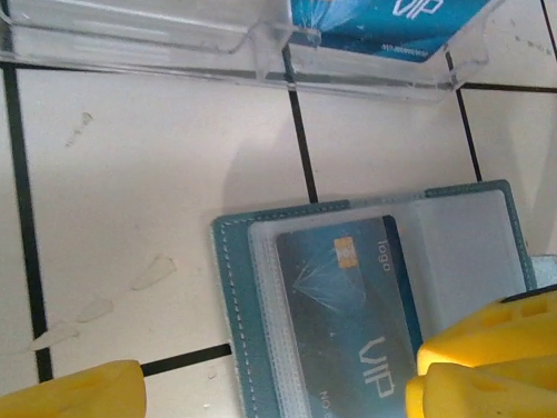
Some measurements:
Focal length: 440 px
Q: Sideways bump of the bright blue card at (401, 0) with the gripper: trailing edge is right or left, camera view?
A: Left.
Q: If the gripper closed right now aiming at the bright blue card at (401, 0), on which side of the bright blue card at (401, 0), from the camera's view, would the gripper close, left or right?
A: Left.
